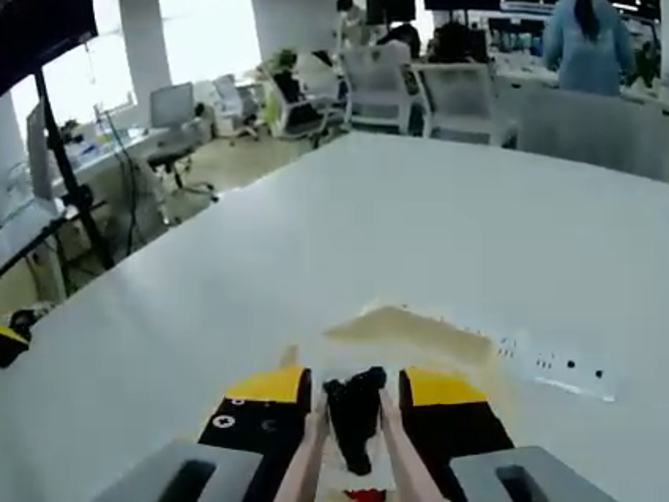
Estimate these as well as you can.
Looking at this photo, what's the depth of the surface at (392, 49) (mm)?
About 1726 mm from the camera.
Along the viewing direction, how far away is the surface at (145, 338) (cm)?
The surface at (145, 338) sits about 38.0 cm away.
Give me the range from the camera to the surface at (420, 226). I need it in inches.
Approximately 20.0 in.
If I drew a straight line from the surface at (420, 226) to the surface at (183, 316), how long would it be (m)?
My estimate is 0.371 m.
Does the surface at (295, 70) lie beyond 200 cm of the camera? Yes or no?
yes
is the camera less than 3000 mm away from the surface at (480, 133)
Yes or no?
yes
